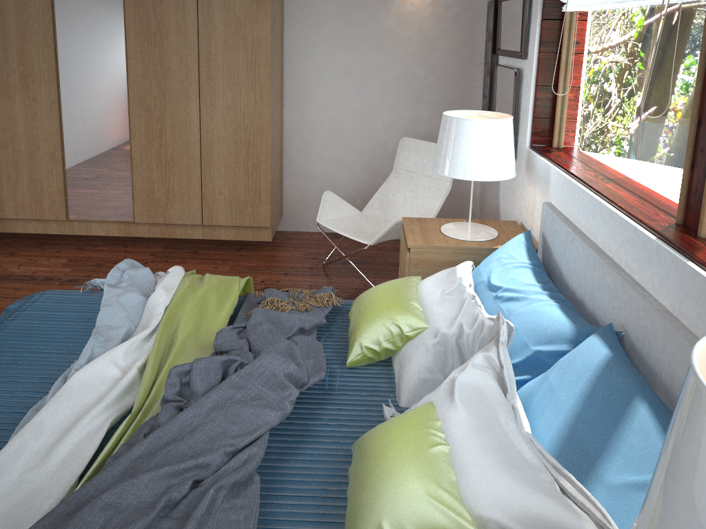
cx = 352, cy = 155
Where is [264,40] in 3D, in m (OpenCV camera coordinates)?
(-0.53, -0.69, 3.63)

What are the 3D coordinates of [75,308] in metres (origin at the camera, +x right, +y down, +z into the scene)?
(-1.16, 0.64, 2.52)

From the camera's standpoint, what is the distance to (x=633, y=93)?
222 centimetres

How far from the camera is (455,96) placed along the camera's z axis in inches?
168

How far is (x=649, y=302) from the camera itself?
5.59ft

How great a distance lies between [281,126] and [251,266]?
3.34 feet

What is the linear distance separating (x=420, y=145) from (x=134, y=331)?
214cm

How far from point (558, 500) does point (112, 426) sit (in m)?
1.24

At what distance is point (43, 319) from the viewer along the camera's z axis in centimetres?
242

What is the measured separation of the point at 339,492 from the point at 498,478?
470 mm

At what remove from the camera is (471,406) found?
1.53m

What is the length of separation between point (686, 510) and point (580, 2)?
2.40 meters

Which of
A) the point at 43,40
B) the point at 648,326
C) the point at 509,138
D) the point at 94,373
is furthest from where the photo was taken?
the point at 43,40

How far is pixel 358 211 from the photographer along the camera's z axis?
155 inches

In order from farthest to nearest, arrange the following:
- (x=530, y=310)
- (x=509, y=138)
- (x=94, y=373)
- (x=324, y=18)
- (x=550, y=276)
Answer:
(x=324, y=18), (x=509, y=138), (x=550, y=276), (x=530, y=310), (x=94, y=373)

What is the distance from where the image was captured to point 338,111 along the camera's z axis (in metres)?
4.30

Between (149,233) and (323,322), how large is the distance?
2.03 metres

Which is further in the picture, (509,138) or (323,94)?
(323,94)

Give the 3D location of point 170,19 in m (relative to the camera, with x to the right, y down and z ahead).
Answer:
(-1.09, -0.82, 3.61)

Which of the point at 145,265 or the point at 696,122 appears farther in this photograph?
the point at 145,265

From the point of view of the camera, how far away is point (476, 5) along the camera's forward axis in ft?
13.6

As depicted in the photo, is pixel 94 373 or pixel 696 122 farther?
pixel 94 373

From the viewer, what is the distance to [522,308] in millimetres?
2109
